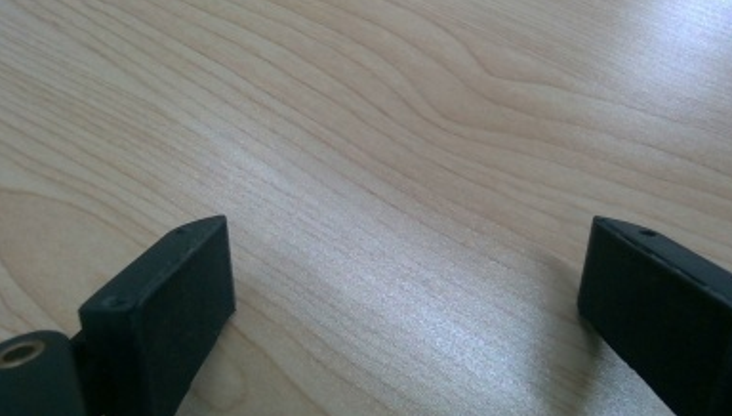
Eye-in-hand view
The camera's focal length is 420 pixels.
<question>Kindly provide the distance between point (624,39) and point (353,304). Report lengths in centimeters.</question>
<answer>13.2cm</answer>
<question>Between point (729,27) and point (353,359), which is at greater depth?</question>
<answer>Point (729,27)</answer>
<question>What's the 3D distance point (353,359) to point (605,119), in centimeters?</question>
<answer>10.4cm</answer>
<question>Give me the depth of point (624,39). Report lengths in centimeters.</question>
<answer>14.4cm</answer>
